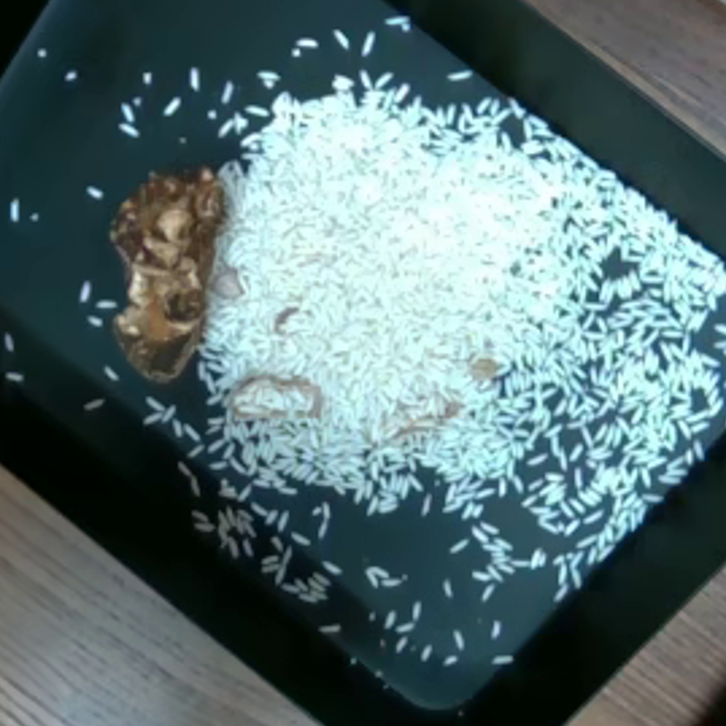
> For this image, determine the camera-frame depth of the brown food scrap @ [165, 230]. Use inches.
It's 10.0 inches away.
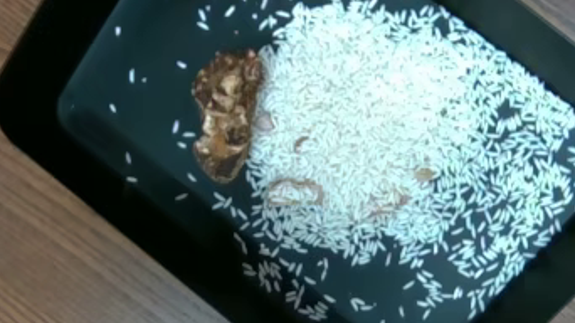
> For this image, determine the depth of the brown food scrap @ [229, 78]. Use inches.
It's 10.0 inches away.
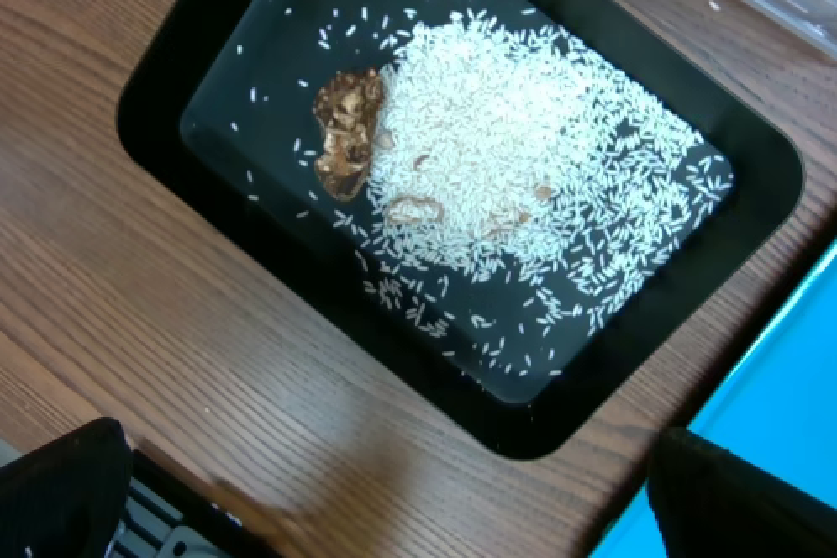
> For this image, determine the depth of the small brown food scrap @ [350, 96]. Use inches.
It's 10.0 inches away.
